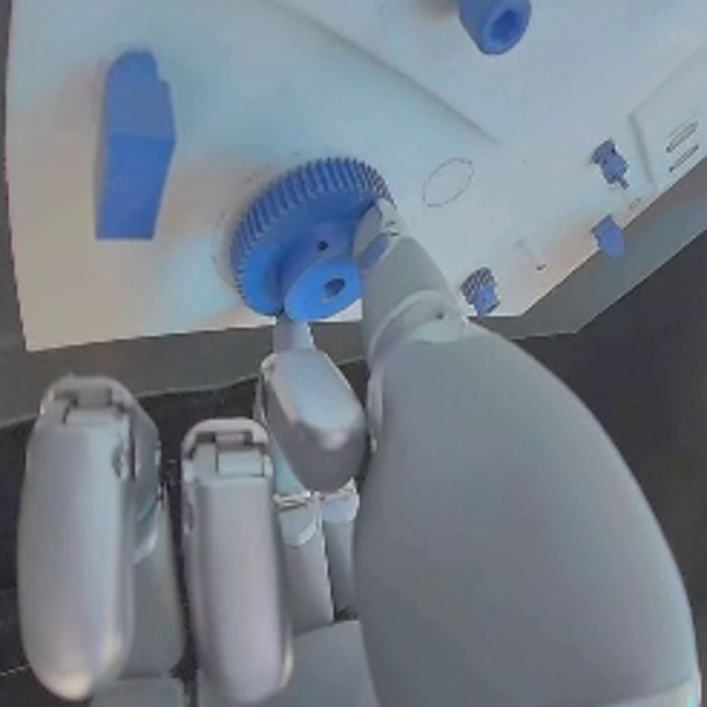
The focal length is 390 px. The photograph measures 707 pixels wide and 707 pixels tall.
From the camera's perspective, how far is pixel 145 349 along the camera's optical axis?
15.9 centimetres

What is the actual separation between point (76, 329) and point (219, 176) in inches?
2.76

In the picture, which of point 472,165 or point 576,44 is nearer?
point 576,44

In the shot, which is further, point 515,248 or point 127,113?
point 515,248

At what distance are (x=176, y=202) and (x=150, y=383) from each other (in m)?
0.105

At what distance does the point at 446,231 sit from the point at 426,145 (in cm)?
5.7

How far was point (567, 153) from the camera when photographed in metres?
0.161

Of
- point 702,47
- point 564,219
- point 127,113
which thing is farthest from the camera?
point 564,219

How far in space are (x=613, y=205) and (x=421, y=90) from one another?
0.711 feet

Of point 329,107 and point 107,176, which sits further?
point 329,107

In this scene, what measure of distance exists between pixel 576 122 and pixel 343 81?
0.370 feet

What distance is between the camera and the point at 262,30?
7.5cm

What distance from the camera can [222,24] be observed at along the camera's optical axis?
7.0 cm

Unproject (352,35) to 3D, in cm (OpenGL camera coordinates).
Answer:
(-0.2, 5.4, -7.3)

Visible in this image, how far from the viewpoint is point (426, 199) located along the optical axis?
15.3 centimetres

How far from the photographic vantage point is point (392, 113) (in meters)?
0.110

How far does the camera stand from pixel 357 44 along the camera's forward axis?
2.99 inches

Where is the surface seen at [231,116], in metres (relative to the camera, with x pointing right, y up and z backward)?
(-0.032, 0.048, -0.090)

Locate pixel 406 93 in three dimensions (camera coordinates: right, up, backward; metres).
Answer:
(0.015, 0.062, -0.106)

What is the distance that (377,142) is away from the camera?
0.388 feet

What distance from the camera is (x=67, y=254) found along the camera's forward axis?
96 mm

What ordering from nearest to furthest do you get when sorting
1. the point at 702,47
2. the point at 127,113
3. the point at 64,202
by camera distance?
the point at 127,113 → the point at 64,202 → the point at 702,47

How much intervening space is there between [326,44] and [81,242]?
7.9 cm
